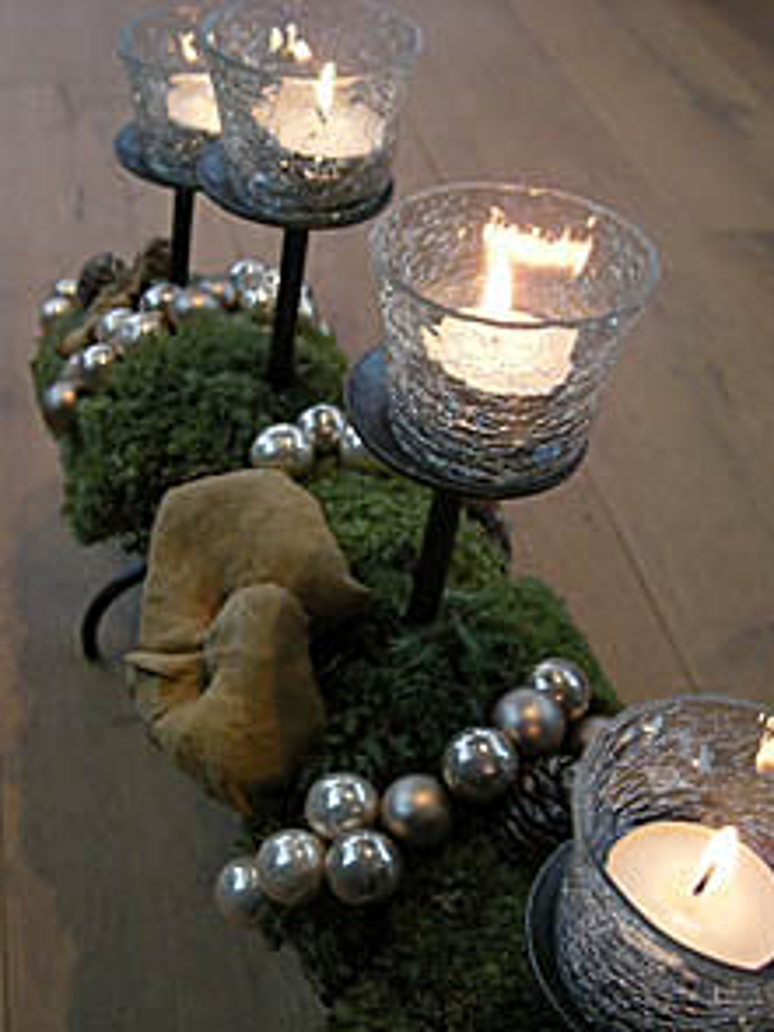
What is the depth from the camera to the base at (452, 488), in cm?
38.3
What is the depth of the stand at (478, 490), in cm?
38.3
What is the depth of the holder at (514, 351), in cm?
34.1
